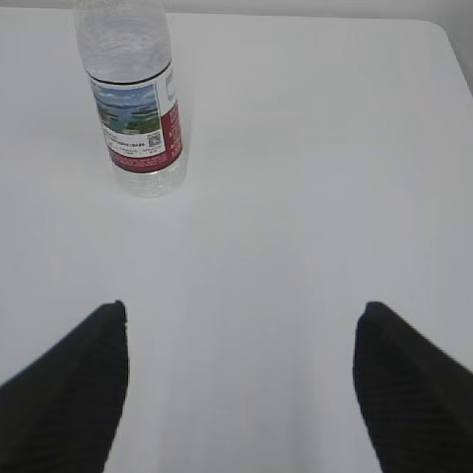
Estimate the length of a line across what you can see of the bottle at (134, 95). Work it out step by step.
Real span ≈ 5.8 cm
Edge pixels: (95, 101), (174, 90)
Apparent span = √((174 - 95)² + (101 - 90)²) = 80 px
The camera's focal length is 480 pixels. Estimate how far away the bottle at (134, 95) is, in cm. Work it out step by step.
Distance from the camera = focal length × real span / apparent span = 480 × 5.8 / 80 = 34.8 cm
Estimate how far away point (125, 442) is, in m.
0.301
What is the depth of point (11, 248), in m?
0.393
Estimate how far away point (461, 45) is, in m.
0.639
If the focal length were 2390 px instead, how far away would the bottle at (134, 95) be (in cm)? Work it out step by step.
Distance from the camera = focal length × real span / apparent span = 2390 × 5.8 / 80 = 173.3 cm
